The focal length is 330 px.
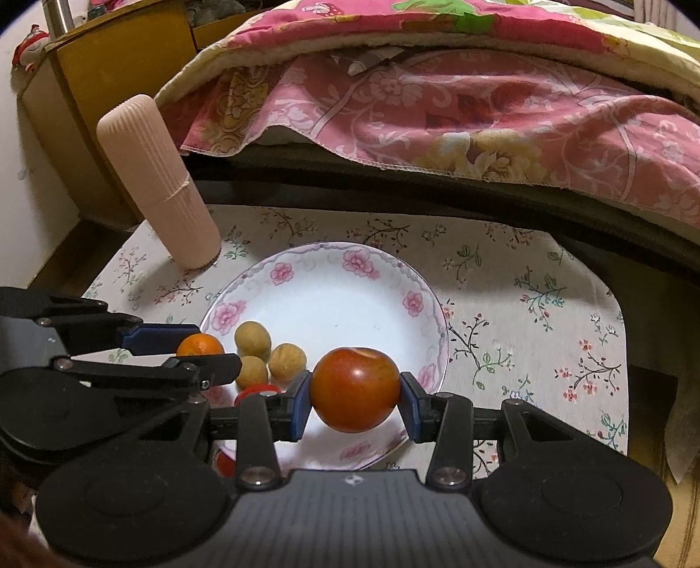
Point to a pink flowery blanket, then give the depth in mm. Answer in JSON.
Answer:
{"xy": [459, 104], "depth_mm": 190}

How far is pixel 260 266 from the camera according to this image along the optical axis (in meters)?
0.26

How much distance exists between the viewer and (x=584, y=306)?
0.22 meters

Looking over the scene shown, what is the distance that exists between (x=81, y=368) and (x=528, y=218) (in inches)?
11.58

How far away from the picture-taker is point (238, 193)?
12.83 inches

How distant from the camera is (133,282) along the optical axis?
32.5cm

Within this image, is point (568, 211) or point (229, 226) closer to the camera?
point (568, 211)

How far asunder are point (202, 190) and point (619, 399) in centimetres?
45.8

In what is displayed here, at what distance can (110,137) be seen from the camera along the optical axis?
182mm

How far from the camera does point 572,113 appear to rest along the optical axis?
0.507 feet

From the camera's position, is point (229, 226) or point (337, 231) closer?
point (337, 231)

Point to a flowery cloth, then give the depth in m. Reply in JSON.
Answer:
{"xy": [525, 306], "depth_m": 0.238}

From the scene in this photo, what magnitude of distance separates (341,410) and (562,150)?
0.21 metres

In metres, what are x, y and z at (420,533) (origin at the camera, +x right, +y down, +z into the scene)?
(0.011, 0.037, 0.042)

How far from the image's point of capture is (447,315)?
0.809 feet

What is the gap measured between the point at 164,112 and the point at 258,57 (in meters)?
0.15

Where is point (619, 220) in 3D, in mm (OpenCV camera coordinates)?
(222, -70, 198)

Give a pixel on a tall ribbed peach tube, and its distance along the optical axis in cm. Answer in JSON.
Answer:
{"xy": [159, 183], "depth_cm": 23.0}

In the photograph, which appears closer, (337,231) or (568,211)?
(568,211)

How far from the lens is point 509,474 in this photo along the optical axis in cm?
5.3

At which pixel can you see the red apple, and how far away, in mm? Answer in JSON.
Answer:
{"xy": [355, 390], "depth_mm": 120}
